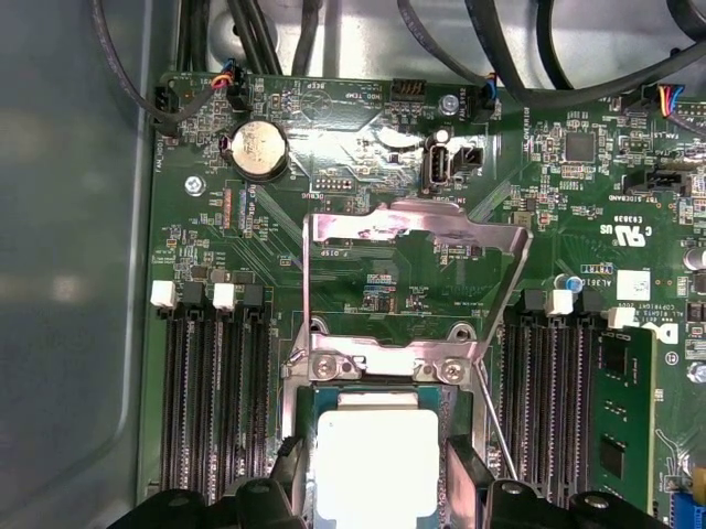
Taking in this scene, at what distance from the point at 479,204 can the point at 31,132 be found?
141 millimetres

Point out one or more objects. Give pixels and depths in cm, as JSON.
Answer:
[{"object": "cpu", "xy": [368, 467], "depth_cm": 14.7}]

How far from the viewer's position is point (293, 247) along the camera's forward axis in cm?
16.5

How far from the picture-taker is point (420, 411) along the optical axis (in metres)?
0.15

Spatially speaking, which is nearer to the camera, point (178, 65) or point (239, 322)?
point (239, 322)

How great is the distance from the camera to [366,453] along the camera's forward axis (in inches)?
5.79

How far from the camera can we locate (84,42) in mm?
124

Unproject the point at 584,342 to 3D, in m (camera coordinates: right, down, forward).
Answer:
(0.086, 0.027, 0.160)

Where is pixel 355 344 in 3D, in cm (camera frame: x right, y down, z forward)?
(0.2, 2.7, 16.2)

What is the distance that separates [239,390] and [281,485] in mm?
60

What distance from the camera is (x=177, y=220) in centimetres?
16.4

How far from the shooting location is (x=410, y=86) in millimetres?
165

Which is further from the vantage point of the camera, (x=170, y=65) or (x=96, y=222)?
(x=170, y=65)

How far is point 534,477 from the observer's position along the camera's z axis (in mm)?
161

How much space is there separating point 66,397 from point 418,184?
5.27 inches

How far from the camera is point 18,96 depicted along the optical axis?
10.0 cm

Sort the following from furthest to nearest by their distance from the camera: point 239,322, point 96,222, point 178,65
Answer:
point 178,65 > point 239,322 > point 96,222

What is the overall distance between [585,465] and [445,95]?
149 millimetres
